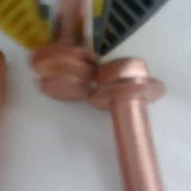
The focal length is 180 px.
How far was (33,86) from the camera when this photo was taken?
112mm

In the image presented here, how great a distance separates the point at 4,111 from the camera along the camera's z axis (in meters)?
0.11

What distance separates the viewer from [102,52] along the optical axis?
96 mm

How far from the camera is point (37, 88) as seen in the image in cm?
11.3
